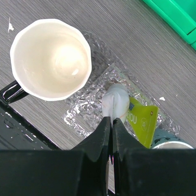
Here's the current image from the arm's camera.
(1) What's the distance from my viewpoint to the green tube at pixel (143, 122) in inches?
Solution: 6.9 inches
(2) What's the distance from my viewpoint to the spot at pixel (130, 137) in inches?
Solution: 3.8 inches
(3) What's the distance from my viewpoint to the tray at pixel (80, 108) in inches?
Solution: 8.8 inches
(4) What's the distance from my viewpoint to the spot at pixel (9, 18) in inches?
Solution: 11.6 inches
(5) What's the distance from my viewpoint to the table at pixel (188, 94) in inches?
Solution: 12.1 inches
